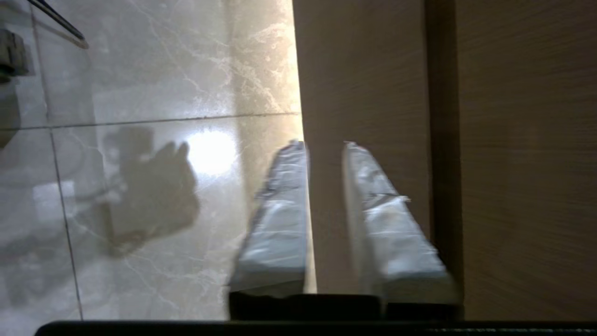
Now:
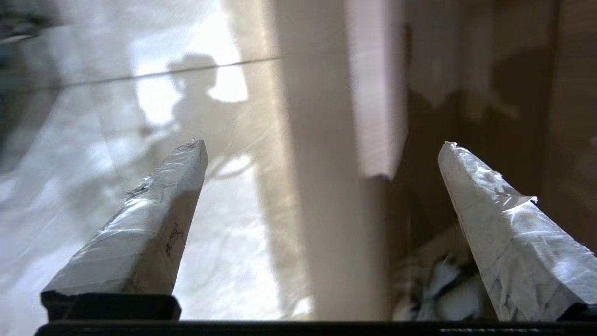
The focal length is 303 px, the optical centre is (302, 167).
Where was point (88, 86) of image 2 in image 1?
[45, 130]
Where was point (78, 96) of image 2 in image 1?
[33, 139]
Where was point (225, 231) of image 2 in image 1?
[170, 275]
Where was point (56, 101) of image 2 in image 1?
[7, 142]
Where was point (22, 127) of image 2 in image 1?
out of view
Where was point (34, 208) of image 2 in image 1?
out of view
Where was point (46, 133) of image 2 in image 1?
out of view
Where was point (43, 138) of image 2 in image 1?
out of view
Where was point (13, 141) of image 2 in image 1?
out of view
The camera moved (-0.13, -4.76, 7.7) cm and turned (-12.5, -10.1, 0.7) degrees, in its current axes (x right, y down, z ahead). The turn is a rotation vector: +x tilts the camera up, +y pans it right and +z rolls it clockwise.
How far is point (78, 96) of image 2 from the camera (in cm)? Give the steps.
Same point in image 1: (33, 139)
Lens distortion: small
Corrected for the turn = (33, 139) rotated by (12.5, 10.1, -0.7) degrees = (107, 81)
Shift in x = 107 − 78 = 29 px
Pixels from centre = 107 − 302 = -195 px
Depth = (focal length × move right − pixels from centre × move ahead) ÷ shift = (303 × (-0.13) − (-195) × 7.7) ÷ 29 = (-39.39 − (-1501.5)) ÷ 29 = 1462.11 ÷ 29 = 50.4 cm
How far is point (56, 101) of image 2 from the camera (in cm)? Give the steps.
Same point in image 1: (7, 142)
Lens distortion: small
Corrected for the turn = (7, 142) rotated by (12.5, 10.1, -0.7) degrees = (88, 84)
Shift in x = 88 − 56 = 32 px
Pixels from centre = 88 − 302 = -214 px
Depth = (focal length × move right − pixels from centre × move ahead) ÷ shift = (303 × (-0.13) − (-214) × 7.7) ÷ 32 = (-39.39 − (-1647.8)) ÷ 32 = 1608.41 ÷ 32 = 50.3 cm
